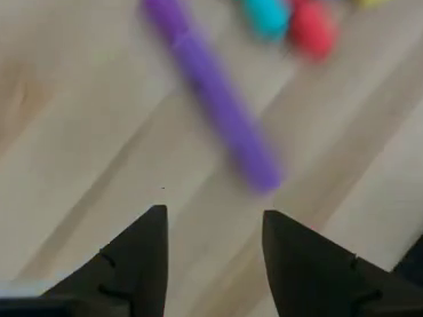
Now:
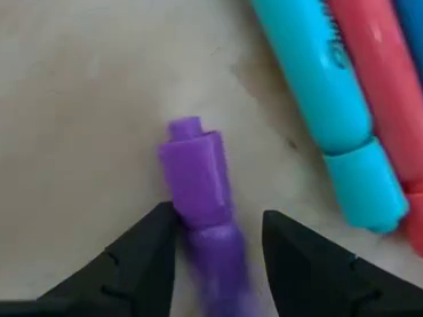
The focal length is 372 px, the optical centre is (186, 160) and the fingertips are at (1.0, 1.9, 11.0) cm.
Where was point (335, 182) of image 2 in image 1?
[245, 8]
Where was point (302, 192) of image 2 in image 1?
[228, 26]
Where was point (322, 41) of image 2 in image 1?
out of view
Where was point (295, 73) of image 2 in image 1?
out of view
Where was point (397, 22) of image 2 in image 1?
out of view
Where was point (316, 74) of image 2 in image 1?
out of view
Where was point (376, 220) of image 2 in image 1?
[270, 26]
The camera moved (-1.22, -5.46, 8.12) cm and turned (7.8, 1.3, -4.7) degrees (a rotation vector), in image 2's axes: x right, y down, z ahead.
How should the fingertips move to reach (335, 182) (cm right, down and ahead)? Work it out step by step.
Same point in image 1: (245, 8)
Lens distortion: small
Without the rotation = (245, 8) rotated by (-7.8, -1.3, 4.7) degrees = (244, 69)
Shift in y = 69 - 182 = -113 px
Pixels from centre = 69 - 160 = -91 px
Depth = (focal length * move down - pixels from centre * move ahead) / shift = (372 * (-5.46) - (-91) * 8.12) / (-113) = (-2031.12 - (-738.92)) / (-113) = -1292.2 / (-113) = 11.4 cm
Right of the camera = (x - centre x) * depth / focal length = (335 - 186) * 11.4 / 372 = 4.6 cm
Down from the camera = (y - centre y) * depth / focal length = (182 - 160) * 11.4 / 372 = 0.7 cm
Offset = (right, down, depth) - fingertips = (4.6, 0.7, 11.4) - (1.0, 1.9, 11.0) = (3.6, -1.2, 0.4) cm
Would the fingertips close on that exact spot? maybe
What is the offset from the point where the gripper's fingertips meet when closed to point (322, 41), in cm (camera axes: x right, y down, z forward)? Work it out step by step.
Same point in image 1: out of view, so can't triangulate
Depth by eye ≈ 9.5 cm
Right of the camera = (x - centre x) * depth / focal length = (322 - 186) * 9.5 / 372 = 3.5 cm
Down from the camera = (y - centre y) * depth / focal length = (41 - 160) * 9.5 / 372 = -3.0 cm
Offset = (right, down, depth) - fingertips = (3.5, -3.0, 9.5) - (1.0, 1.9, 11.0) = (2.5, -4.9, -1.5) cm
Would the fingertips close on that exact spot? no
